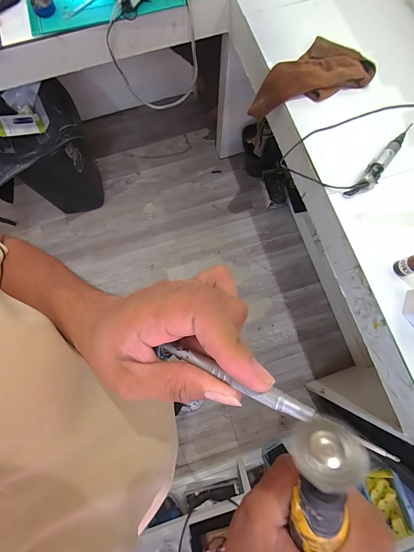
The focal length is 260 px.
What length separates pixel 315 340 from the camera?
132.9cm

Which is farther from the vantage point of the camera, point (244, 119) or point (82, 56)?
point (244, 119)

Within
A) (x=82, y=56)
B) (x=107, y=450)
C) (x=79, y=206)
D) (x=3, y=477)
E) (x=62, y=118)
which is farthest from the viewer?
(x=79, y=206)

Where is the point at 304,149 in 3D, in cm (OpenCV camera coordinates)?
(24.2, -31.4, 65.7)

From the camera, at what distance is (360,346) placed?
3.940 ft

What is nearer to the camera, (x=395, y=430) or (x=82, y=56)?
(x=395, y=430)

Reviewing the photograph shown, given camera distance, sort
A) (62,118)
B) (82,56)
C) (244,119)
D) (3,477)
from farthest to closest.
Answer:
(244,119)
(62,118)
(82,56)
(3,477)

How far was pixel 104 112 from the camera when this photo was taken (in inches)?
57.30

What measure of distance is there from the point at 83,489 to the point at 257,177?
148.9 cm

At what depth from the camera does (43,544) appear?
14.0cm

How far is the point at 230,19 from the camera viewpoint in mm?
809

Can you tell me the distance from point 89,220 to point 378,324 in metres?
1.38

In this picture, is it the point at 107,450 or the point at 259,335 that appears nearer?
the point at 107,450

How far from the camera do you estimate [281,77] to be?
0.66 m

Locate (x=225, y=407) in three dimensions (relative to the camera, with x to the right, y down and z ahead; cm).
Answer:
(8.5, 61.4, 123.5)

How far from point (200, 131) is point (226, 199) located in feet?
1.39

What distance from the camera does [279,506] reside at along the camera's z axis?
0.15 meters

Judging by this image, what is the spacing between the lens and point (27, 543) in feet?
0.44

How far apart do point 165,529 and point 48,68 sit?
4.897ft

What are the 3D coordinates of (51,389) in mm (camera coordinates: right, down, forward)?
(-104, 76, 177)

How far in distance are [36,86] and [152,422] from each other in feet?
4.17

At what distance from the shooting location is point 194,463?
1.20m

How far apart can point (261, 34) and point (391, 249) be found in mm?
898
